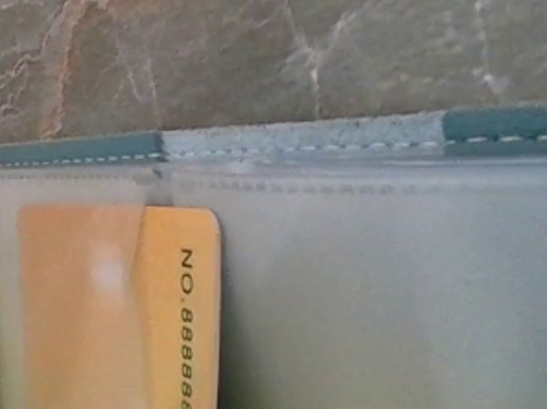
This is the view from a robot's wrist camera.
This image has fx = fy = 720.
Q1. Give an estimate of the distance between the point at [76, 131] and the point at [0, 310].
1: 4.0 centimeters
2: 2.2 centimeters
A1. 1: 4.0 centimeters

Q2. From this vantage point, how far off is the point at [72, 249]?
1: 18.2 centimeters
2: 11.3 centimeters
A2. 2: 11.3 centimeters

Q3. What's the camera's distance to the point at [295, 220]?
1: 39.8 centimeters
2: 86.2 centimeters
3: 18.3 centimeters
4: 8.5 centimeters
A3. 4: 8.5 centimeters

Q4. The point at [72, 249] and the point at [295, 220]: distance?
1: 8.5 centimeters
2: 4.5 centimeters
3: 1.3 centimeters
4: 2.4 centimeters
A4. 2: 4.5 centimeters

Q5. Distance, the point at [452, 56] to the point at [172, 242]?
1: 1.2 centimeters
2: 0.7 centimeters
3: 4.2 centimeters
4: 2.3 centimeters
A5. 3: 4.2 centimeters

Q6. Which is nearer in depth, the point at [76, 131] or the point at [452, 56]?
1: the point at [452, 56]
2: the point at [76, 131]
A6. 1: the point at [452, 56]

Q7. Could you figure out which of the point at [172, 242] and the point at [0, 310] is farther away?
1: the point at [0, 310]
2: the point at [172, 242]
A7. 1: the point at [0, 310]

